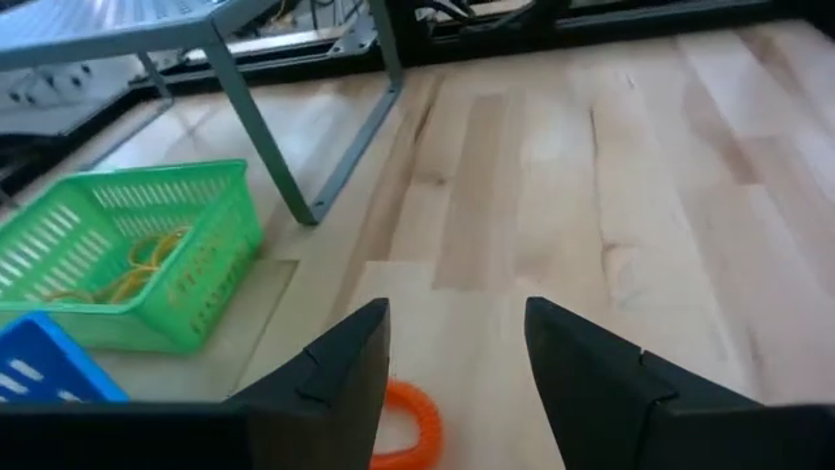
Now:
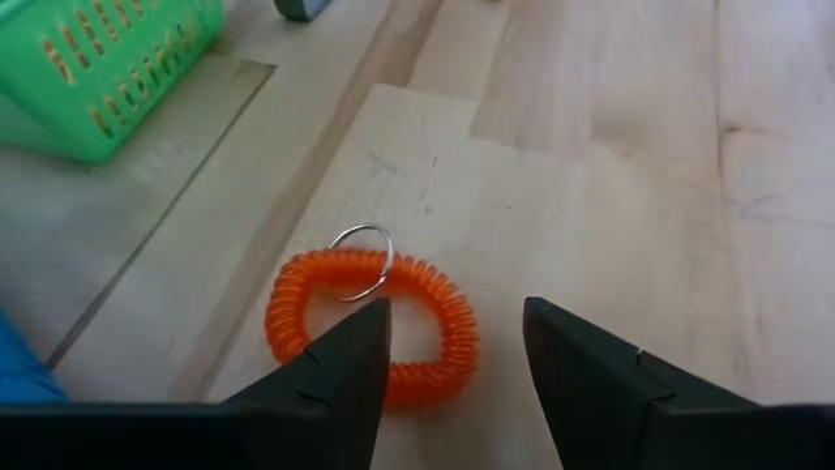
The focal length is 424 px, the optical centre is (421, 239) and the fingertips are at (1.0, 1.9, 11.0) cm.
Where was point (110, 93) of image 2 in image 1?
[198, 306]
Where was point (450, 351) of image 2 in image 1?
[425, 438]
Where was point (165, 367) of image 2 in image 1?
out of view
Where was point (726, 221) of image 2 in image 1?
[610, 315]
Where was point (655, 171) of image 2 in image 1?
[560, 288]
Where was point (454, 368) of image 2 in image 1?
[425, 449]
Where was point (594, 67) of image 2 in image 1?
[513, 219]
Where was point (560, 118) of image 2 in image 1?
[492, 262]
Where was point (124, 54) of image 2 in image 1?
[206, 280]
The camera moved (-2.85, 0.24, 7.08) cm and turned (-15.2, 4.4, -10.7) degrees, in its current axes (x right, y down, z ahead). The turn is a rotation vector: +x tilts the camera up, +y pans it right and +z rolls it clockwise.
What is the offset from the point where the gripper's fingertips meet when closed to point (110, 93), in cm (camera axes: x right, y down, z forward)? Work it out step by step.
In image 1: (198, 306)
Lens distortion: small
Without the rotation = (198, 306) rotated by (15.2, -4.4, 10.7) degrees = (155, 146)
Disparity in y = 146 - 93 = 53 px
Pixels from centre = 146 - 239 = -93 px
Depth = (focal length * move down - pixels from centre * move ahead) / disparity = (424 * 0.24 - (-93) * 7.08) / 53 = (101.76 - (-658.44)) / 53 = 760.2 / 53 = 14.3 cm
Right of the camera = (x - centre x) * depth / focal length = (110 - 421) * 14.3 / 424 = -10.5 cm
Down from the camera = (y - centre y) * depth / focal length = (93 - 239) * 14.3 / 424 = -4.9 cm
From the fingertips = (right, down, depth) - fingertips = (-10.5, -4.9, 14.3) - (1.0, 1.9, 11.0) = (-11.5, -6.8, 3.3) cm
Between the fingers? no
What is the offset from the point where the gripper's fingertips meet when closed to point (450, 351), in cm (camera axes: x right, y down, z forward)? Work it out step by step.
In image 1: (425, 438)
Lens distortion: small
Without the rotation = (425, 438) rotated by (15.2, -4.4, 10.7) degrees = (369, 309)
Disparity in x = 369 - 450 = -81 px
Pixels from centre = 369 - 421 = -52 px
Depth = (focal length * move right - pixels from centre * move ahead) / disparity = (424 * (-2.85) - (-52) * 7.08) / (-81) = (-1208.4 - (-368.16)) / (-81) = -840.24 / (-81) = 10.4 cm
Right of the camera = (x - centre x) * depth / focal length = (450 - 421) * 10.4 / 424 = 0.7 cm
Down from the camera = (y - centre y) * depth / focal length = (351 - 239) * 10.4 / 424 = 2.7 cm
From the fingertips = (right, down, depth) - fingertips = (0.7, 2.7, 10.4) - (1.0, 1.9, 11.0) = (-0.3, 0.8, -0.6) cm
Between the fingers? yes
